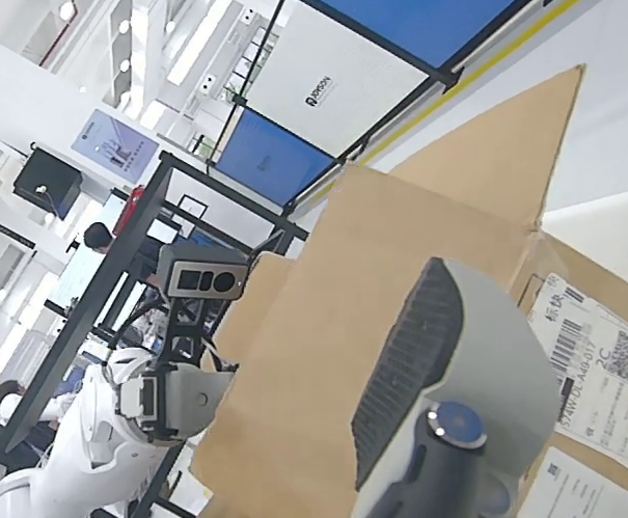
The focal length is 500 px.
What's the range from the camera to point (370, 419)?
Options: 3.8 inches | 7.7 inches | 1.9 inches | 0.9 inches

3.8 inches

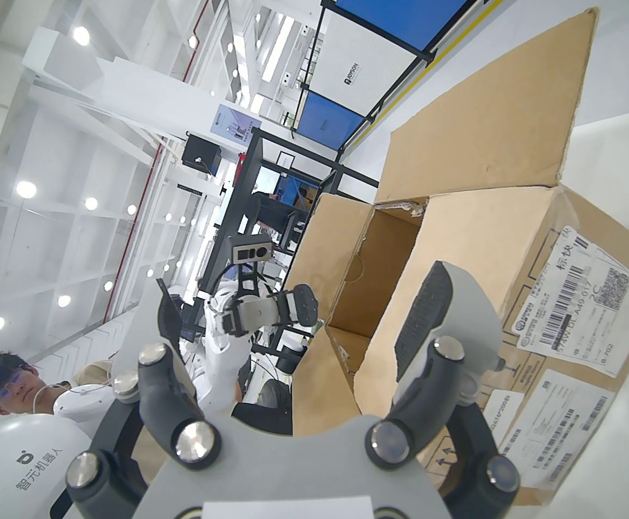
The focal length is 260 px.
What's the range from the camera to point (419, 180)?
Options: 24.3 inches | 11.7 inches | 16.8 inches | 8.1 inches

11.7 inches

